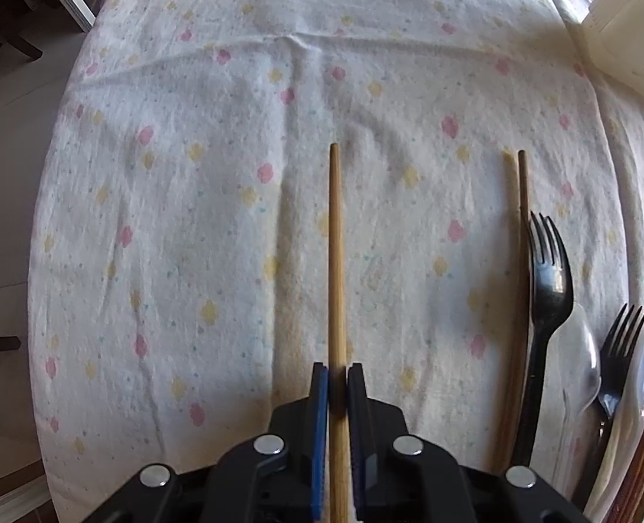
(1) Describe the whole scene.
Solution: A black two-fingered gripper reaches in from the bottom over a pale cloth with pink and yellow spots, with a thin wooden stick between its fingers. To the right are two dark forks, clear or whitish plastic utensils and another wooden stick. A tiled floor shows along the left side.
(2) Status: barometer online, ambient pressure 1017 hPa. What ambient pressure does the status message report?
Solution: The reported ambient pressure is 1017 hPa.
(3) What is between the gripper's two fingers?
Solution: A wooden stick
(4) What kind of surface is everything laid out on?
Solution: A table covered with a cloth
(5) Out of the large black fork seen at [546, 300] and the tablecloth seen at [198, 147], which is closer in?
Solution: The large black fork.
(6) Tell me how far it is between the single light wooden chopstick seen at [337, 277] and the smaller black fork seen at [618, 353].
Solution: Around 144 millimeters.
